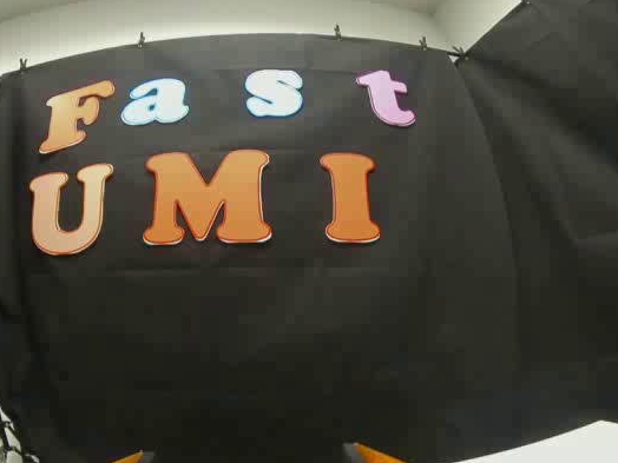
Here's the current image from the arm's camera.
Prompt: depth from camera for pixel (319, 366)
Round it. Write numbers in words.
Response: one hundred nine centimetres

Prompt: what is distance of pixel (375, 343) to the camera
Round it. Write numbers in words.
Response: one hundred twelve centimetres

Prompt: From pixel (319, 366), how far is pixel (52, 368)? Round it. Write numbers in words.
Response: ninety-five centimetres

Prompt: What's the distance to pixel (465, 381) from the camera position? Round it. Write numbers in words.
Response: one hundred eleven centimetres

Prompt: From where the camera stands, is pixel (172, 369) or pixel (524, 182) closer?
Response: pixel (172, 369)

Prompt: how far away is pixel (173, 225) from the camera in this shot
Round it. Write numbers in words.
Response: one hundred seventeen centimetres

